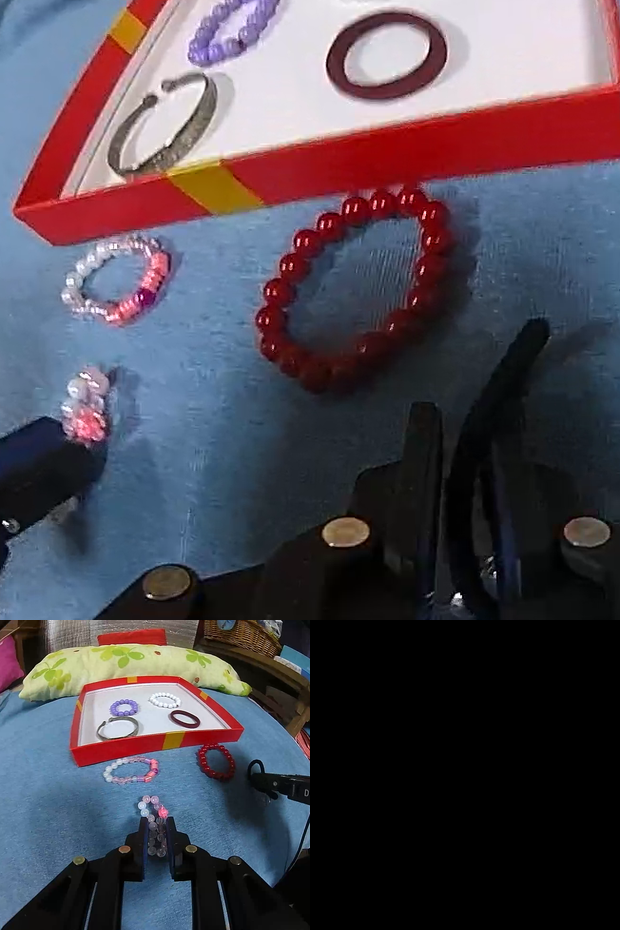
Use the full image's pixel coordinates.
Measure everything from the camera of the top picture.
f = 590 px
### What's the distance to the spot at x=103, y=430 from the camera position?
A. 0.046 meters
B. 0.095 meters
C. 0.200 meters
C

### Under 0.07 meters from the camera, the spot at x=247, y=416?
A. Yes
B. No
B

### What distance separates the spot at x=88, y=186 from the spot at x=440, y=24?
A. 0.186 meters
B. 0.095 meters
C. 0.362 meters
A

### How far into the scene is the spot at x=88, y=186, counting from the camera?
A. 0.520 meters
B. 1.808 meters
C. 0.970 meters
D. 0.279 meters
D

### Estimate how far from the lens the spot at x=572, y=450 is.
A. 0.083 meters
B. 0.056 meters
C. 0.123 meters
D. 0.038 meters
C

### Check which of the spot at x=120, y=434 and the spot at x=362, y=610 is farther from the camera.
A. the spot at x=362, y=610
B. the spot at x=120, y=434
B

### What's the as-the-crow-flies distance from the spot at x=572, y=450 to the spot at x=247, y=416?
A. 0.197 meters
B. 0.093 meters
B

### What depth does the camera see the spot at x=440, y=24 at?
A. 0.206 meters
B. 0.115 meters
A

